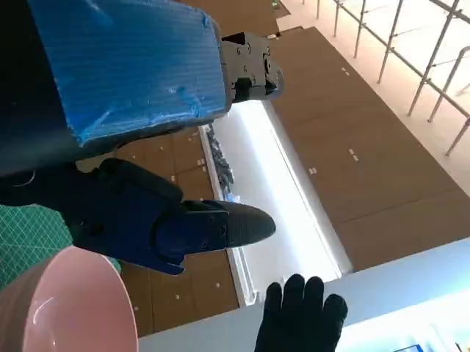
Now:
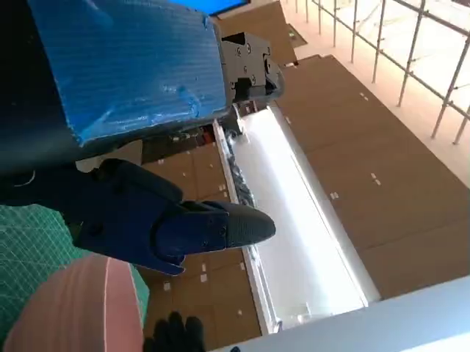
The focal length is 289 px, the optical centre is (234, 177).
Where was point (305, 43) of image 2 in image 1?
[288, 13]
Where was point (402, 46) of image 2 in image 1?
[384, 20]
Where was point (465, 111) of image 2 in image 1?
[441, 88]
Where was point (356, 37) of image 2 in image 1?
[340, 8]
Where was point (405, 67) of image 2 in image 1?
[386, 43]
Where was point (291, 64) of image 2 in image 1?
[273, 35]
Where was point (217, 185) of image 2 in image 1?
[195, 159]
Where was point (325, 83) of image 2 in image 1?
[307, 56]
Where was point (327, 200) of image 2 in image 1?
[306, 175]
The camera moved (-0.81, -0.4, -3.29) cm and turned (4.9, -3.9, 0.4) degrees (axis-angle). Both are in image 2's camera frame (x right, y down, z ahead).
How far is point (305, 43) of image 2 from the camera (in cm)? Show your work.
In image 1: (288, 13)
Lens distortion: small
With the camera's turn undone = (288, 13) rotated by (-4.9, 3.9, -0.4) degrees = (305, 42)
Parallax in y = 42 - 43 = -1 px, too small to triangulate
Estimated depth ~ 426.1 cm
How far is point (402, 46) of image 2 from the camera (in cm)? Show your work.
In image 1: (384, 20)
Lens distortion: small
With the camera's turn undone = (384, 20) rotated by (-4.9, 3.9, -0.4) degrees = (402, 44)
Parallax in y = 44 - 46 = -2 px, too small to triangulate
Estimated depth ~ 322.5 cm
